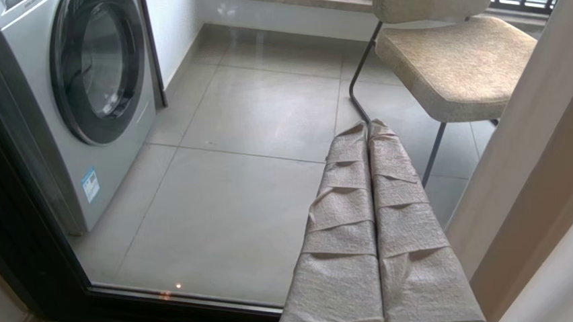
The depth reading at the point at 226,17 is 2.0 m.
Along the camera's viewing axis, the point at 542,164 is 0.4 m out.
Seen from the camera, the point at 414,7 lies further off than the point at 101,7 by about 0.3 m.
